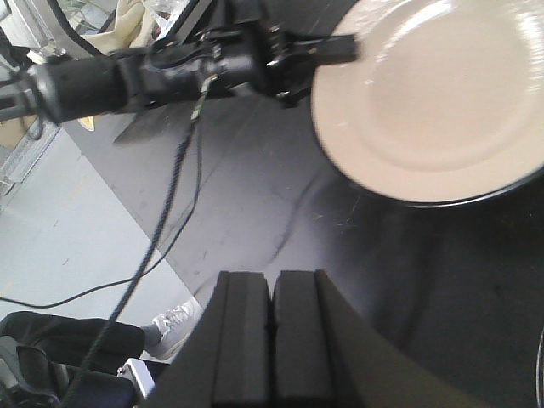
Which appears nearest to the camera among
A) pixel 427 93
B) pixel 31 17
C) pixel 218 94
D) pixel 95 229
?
pixel 427 93

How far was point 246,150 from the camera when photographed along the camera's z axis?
604 millimetres

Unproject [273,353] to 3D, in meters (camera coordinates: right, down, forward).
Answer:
(0.000, 0.034, 0.088)

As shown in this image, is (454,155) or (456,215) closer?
(454,155)

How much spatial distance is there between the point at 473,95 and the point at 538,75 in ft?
0.14

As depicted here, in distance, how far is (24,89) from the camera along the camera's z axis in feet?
1.17

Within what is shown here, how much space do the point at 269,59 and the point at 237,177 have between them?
0.25m

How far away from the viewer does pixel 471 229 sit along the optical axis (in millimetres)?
342

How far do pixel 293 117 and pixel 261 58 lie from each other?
0.715ft

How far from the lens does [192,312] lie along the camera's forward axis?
138.0 centimetres

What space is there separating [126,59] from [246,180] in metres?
0.24

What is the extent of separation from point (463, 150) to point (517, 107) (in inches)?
1.74

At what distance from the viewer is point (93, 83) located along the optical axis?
0.37m

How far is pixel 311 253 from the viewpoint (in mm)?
434

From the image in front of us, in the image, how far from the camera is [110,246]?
2092 mm

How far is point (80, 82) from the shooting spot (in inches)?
14.27

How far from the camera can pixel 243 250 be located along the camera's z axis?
0.50 meters

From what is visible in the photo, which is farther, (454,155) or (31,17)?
(31,17)

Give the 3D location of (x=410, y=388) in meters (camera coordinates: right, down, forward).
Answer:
(0.023, 0.032, 0.069)

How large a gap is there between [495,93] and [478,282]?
140 millimetres

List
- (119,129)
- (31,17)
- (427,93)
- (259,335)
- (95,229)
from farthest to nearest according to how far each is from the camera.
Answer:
(95,229), (119,129), (31,17), (427,93), (259,335)

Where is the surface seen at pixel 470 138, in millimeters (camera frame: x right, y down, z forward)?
(144, -38, 306)

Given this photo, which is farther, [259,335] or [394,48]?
[394,48]
